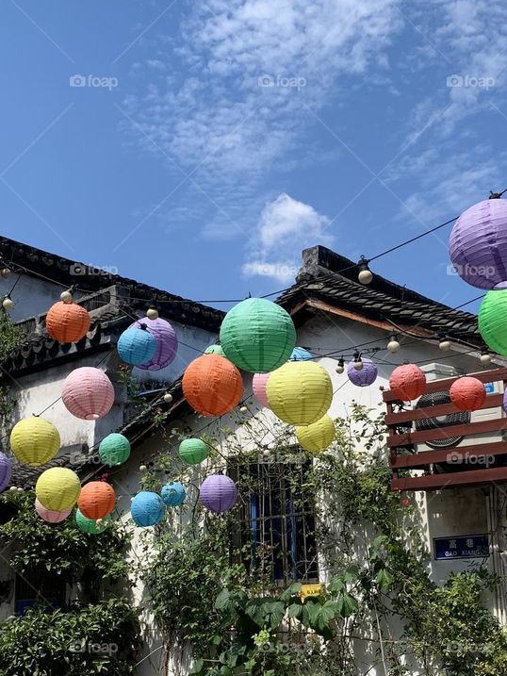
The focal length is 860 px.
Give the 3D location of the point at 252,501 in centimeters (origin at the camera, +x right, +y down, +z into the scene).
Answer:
(-1, 159, 822)

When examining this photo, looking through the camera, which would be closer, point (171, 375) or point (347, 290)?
point (347, 290)

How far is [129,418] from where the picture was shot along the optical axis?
10778 mm

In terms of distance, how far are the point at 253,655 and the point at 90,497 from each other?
6.61ft

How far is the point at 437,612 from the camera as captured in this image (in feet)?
20.8

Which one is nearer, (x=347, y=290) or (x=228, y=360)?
(x=228, y=360)

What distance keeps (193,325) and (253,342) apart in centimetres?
818

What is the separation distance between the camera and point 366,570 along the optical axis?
6905 millimetres

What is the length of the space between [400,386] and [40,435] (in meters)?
2.96

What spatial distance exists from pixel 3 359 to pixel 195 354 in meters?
3.15

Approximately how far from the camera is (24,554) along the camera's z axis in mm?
9043

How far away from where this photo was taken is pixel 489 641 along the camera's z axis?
613cm

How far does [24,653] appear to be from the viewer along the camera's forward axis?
27.2 feet

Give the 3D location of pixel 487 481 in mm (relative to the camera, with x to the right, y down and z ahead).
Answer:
(1710, 1047, 6175)

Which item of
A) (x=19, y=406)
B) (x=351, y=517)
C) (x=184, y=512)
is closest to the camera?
(x=351, y=517)

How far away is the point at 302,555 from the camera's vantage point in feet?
25.4

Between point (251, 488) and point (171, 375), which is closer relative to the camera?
point (251, 488)

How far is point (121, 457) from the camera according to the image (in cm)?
836

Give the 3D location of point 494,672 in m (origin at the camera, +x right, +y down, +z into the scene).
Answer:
(1.74, 2.42, 6.02)

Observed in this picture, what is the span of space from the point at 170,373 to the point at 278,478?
4648 mm

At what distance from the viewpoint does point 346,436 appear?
7551 millimetres

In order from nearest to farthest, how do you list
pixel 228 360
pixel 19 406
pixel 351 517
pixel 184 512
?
pixel 228 360
pixel 351 517
pixel 184 512
pixel 19 406

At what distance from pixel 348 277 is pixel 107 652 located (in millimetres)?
4607
